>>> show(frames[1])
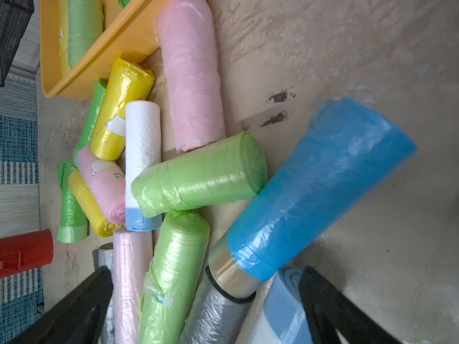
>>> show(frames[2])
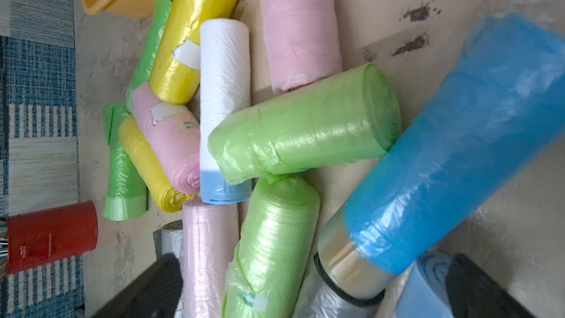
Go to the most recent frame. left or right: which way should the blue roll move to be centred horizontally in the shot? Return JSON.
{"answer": "left"}
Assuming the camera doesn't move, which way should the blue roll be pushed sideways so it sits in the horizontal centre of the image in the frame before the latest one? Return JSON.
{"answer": "left"}
